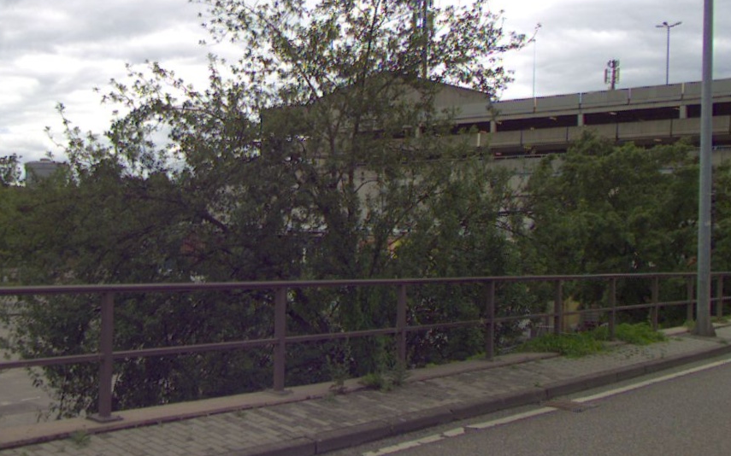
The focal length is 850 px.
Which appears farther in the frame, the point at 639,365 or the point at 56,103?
the point at 639,365

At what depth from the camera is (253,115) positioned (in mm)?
10079

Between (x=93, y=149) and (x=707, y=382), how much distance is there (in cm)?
798

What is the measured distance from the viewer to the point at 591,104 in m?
79.9

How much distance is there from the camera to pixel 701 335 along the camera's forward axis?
1573cm

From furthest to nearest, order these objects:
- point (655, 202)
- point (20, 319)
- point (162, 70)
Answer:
1. point (655, 202)
2. point (162, 70)
3. point (20, 319)

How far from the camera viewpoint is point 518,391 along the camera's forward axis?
9261 mm

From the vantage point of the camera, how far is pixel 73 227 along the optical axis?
1015 cm

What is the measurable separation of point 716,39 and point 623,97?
64203mm

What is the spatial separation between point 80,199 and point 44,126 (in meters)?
1.14

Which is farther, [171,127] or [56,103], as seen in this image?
[171,127]

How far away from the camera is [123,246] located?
1047cm

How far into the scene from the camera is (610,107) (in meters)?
82.8

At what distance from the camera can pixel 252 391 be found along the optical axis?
13.3m

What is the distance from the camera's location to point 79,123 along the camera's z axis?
10314 millimetres

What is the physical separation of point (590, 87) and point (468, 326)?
2765 inches

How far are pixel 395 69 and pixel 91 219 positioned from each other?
4.18 m

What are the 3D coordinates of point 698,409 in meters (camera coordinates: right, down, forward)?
(3.13, 1.71, 9.19)

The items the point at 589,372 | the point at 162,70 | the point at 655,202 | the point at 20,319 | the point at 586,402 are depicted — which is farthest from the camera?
the point at 655,202

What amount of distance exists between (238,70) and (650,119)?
66.4 m

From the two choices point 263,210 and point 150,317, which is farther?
point 150,317

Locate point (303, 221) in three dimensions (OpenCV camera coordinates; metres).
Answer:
(-0.87, -0.09, 11.52)

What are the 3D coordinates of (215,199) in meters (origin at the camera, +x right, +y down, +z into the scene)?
(-2.01, -0.37, 11.18)
